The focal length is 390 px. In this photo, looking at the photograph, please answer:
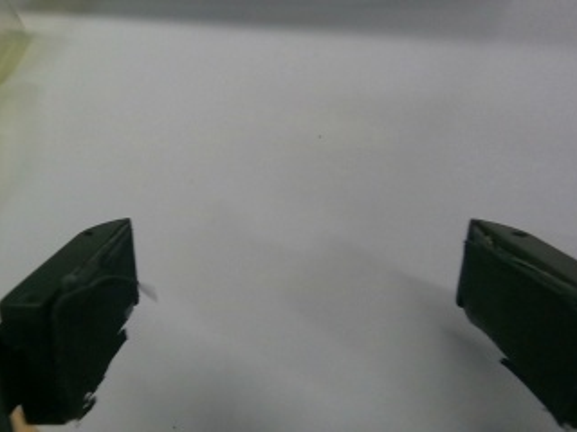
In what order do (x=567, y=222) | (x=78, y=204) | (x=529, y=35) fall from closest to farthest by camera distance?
(x=567, y=222)
(x=529, y=35)
(x=78, y=204)

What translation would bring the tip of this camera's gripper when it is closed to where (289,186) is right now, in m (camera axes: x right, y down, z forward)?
(-0.001, -0.018, 0.045)

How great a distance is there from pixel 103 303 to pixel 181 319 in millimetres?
73

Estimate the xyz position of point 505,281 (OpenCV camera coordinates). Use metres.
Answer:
(0.042, 0.013, 0.079)

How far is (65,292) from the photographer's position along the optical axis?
0.063 m

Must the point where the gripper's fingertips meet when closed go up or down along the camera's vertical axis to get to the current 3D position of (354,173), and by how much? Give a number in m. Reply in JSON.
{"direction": "up", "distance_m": 0.023}

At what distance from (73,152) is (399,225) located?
17.4 centimetres

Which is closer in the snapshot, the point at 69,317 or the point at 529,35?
the point at 69,317

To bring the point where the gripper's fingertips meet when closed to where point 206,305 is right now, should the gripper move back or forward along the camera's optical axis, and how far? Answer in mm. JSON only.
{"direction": "forward", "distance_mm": 31}

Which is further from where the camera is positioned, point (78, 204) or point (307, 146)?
point (78, 204)

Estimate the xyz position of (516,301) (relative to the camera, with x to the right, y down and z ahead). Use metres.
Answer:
(0.043, 0.016, 0.077)

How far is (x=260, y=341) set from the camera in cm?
13.2

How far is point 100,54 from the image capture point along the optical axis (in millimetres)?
244

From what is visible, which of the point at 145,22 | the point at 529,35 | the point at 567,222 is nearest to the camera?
the point at 567,222

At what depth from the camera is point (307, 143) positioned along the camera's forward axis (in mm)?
165

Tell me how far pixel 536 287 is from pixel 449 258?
5.8cm

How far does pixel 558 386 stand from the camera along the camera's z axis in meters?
0.069

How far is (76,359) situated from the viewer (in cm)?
6.4

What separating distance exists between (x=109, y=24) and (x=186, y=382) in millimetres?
244

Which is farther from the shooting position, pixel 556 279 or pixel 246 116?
pixel 246 116

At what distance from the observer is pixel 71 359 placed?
6.3 centimetres

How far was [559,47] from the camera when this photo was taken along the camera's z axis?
15.4 centimetres

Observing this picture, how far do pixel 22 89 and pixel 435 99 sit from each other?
261 mm

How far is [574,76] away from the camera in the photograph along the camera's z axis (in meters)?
0.147

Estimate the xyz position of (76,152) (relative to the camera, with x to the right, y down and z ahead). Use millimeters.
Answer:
(-115, -35, 205)

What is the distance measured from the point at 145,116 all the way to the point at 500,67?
164mm

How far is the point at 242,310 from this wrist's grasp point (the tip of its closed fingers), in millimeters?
42
